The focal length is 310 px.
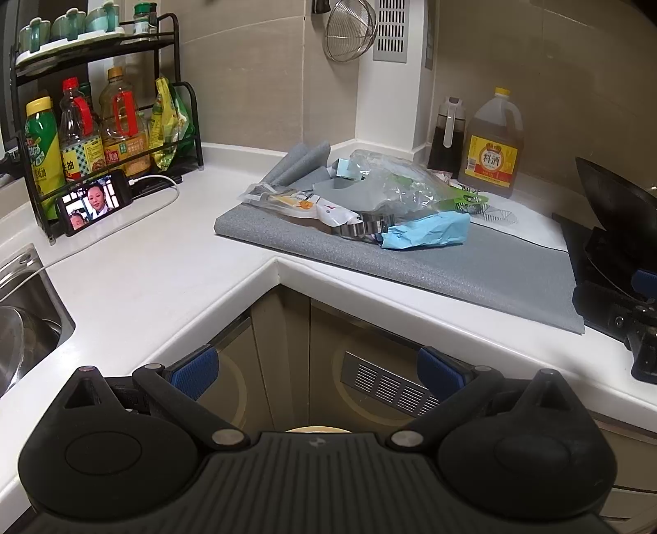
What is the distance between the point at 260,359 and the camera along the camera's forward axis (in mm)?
452

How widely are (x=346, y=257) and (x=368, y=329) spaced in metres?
0.10

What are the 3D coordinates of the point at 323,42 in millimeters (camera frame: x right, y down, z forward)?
(11, -468, 484)

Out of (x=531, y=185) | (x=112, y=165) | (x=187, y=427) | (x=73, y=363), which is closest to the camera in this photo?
(x=187, y=427)

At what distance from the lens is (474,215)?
0.46 meters

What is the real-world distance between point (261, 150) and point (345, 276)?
1.296 ft

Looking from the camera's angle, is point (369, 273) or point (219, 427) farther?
point (369, 273)

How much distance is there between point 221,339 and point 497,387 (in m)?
0.33

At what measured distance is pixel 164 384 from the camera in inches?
3.21

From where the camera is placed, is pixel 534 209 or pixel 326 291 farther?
pixel 534 209

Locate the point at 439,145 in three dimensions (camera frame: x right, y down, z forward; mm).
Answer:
(291, -312, 647)

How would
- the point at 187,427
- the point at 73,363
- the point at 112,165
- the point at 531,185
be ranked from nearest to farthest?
the point at 187,427 < the point at 73,363 < the point at 112,165 < the point at 531,185

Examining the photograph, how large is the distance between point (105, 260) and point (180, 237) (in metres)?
0.13

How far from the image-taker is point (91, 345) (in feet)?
0.86

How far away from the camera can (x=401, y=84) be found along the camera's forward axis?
0.59 metres

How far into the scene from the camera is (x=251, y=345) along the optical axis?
0.42m

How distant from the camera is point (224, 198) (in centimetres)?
54.4

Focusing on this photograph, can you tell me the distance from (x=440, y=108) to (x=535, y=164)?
28.1 cm

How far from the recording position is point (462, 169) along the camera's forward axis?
64.2 cm

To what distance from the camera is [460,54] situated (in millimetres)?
575

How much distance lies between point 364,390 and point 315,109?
0.53 metres

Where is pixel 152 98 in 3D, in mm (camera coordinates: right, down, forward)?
(-449, -480, 638)

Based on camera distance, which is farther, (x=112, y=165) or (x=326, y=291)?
(x=112, y=165)
